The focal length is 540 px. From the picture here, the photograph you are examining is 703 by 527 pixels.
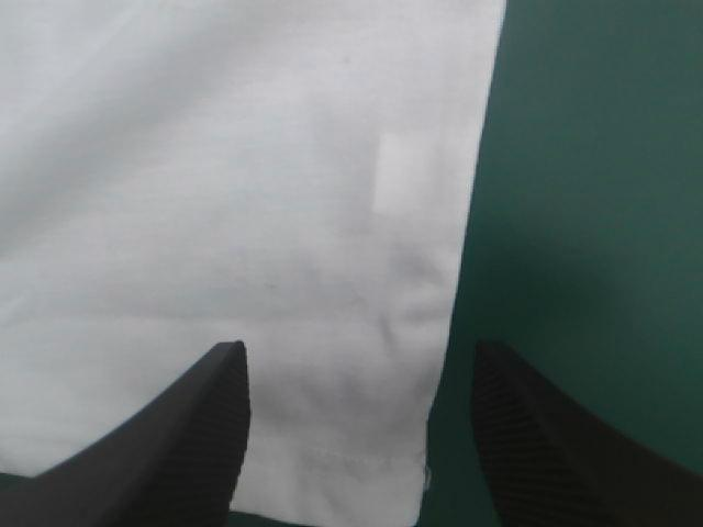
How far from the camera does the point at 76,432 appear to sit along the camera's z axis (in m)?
0.16

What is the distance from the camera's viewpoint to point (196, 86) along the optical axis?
136 mm

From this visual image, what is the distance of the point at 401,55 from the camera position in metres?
0.13

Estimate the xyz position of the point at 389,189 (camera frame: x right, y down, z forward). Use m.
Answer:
(0.010, -0.012, 0.132)

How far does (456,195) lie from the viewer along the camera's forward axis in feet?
0.43

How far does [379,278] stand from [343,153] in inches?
1.28

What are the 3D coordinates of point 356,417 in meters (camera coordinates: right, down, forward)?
(0.002, 0.048, 0.144)

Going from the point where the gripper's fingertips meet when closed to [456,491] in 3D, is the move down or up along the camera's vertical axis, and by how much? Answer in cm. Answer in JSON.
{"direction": "down", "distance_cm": 3.7}

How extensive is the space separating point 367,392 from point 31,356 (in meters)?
0.10

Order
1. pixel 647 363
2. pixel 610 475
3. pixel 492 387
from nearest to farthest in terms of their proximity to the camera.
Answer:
pixel 610 475, pixel 492 387, pixel 647 363

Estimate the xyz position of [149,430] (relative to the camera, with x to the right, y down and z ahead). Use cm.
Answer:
(-3.0, 2.9, 8.3)

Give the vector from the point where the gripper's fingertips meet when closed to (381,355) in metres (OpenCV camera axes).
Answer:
(0.007, -0.002, 0.019)

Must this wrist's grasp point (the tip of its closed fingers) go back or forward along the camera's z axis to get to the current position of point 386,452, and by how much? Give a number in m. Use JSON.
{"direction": "forward", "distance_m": 0.028}

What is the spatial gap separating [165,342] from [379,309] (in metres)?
0.06

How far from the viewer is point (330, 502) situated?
0.501 ft

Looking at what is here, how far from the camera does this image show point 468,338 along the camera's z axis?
14.1 centimetres

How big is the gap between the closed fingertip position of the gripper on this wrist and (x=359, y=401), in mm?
23

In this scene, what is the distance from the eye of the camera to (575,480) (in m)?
0.07

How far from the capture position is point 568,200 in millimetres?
132

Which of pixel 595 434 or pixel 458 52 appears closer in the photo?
pixel 595 434

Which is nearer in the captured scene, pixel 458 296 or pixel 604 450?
pixel 604 450

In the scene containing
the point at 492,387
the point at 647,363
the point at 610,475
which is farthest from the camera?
the point at 647,363

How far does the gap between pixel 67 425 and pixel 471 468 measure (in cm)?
11.5

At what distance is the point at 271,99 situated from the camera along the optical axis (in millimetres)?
133

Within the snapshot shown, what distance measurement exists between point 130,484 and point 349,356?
3.05 inches

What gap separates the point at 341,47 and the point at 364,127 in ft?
0.06
